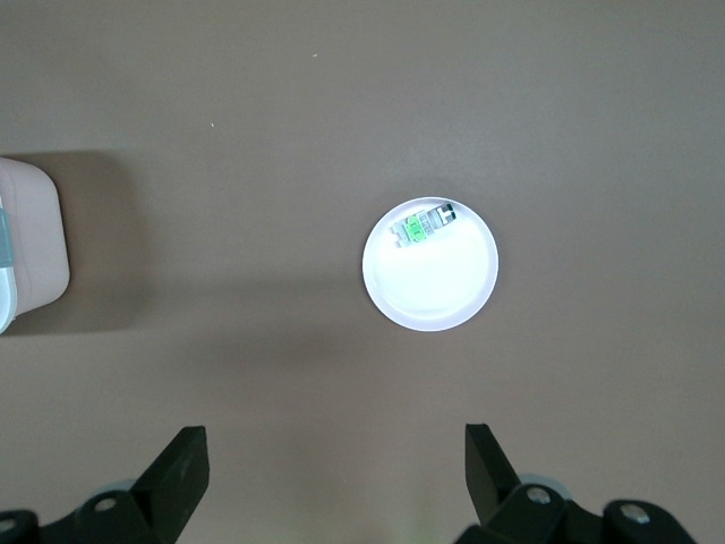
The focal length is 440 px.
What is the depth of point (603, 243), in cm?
60.4
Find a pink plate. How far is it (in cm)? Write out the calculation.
Position in the image: (435, 285)
Edge pixels: (363, 264), (499, 264)
Size in pixels = 499 − 363 = 136 px
Actual size ≈ 18.7 cm
Distance = focal length × actual size ÷ size in pixels = 440 × 18.7 ÷ 136 = 60.5 cm
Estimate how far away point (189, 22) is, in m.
0.580
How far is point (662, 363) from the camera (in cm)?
62.4
